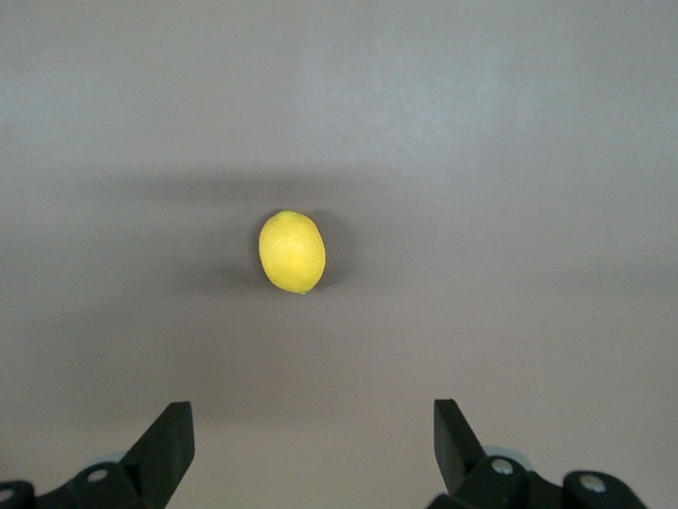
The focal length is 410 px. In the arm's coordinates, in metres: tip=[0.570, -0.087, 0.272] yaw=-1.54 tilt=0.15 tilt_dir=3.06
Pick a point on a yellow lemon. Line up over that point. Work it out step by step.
Yellow lemon: at (290, 241)
Going straight down, the gripper lands at: (332, 245)
Error right in the picture ≈ -0.038 m
Error up in the picture ≈ 0.016 m
Picture right, in the arm's axes = (cos(yaw), sin(yaw)) = (cos(-1.54), sin(-1.54)) = (0.031, -1.000)
Picture up, in the arm's axes = (-sin(yaw), cos(yaw)) = (1.000, 0.031)
Move = error right × picture right + error up × picture up = -0.038 × (0.031, -1.000) + 0.016 × (1.000, 0.031) = (0.015, 0.038) m
Goal = tip + move = (0.570, -0.087) + (0.015, 0.038) = (0.585, -0.049) m
Length of the move = √(0.015² + 0.038²) = 0.041 m
Lined up already (within 0.02 m)? 0.041 ≥ 0.02, so no
